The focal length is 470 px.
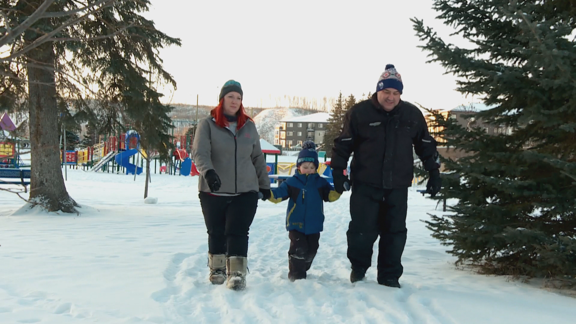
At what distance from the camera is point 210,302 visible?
11.8ft

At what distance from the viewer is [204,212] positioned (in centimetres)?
418

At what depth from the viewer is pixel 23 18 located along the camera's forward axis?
7.79 metres

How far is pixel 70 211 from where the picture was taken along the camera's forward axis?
9773mm

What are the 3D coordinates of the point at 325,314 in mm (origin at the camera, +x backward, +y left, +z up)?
(-3379, -273, -1103)

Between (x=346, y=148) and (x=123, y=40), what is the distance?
7.64 metres

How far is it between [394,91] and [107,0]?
237cm

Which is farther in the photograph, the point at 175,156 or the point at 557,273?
the point at 175,156

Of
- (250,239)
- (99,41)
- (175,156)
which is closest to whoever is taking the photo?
(250,239)

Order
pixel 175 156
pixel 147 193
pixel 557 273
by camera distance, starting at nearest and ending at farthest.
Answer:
pixel 557 273 < pixel 147 193 < pixel 175 156

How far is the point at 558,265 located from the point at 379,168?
62.7 inches

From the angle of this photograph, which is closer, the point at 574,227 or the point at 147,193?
the point at 574,227

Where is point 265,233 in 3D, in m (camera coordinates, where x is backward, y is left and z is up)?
(-7.73, 0.37, -1.18)

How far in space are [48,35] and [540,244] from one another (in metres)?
4.14

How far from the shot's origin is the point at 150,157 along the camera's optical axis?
49.2 ft

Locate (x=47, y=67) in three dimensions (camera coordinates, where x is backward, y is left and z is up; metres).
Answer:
(-3.92, 2.02, 0.80)

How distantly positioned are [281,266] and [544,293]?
8.35 feet

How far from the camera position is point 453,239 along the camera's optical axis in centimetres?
462

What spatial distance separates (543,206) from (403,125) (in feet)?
4.38

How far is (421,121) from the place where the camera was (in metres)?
4.14

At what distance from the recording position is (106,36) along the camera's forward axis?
3.59 meters

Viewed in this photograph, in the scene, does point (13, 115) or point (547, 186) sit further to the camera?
point (13, 115)

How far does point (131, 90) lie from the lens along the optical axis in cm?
1015
